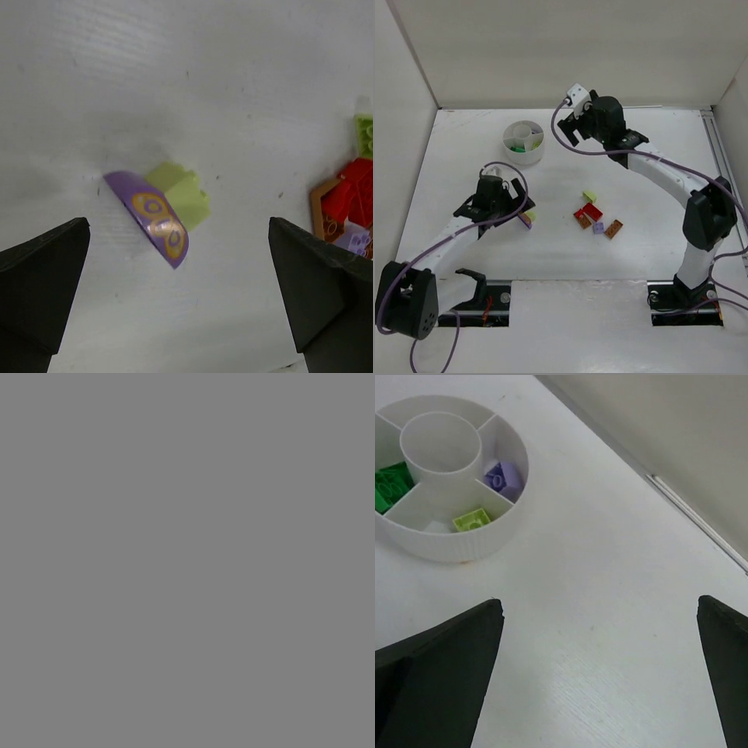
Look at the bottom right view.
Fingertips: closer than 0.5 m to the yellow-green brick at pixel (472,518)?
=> yes
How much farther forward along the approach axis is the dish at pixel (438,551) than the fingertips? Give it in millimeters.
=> 125 mm
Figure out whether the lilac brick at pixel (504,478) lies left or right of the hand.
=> left
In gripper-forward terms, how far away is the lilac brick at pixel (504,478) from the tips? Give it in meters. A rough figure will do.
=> 0.21 m
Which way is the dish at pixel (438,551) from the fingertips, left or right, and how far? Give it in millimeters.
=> 154 mm to the left
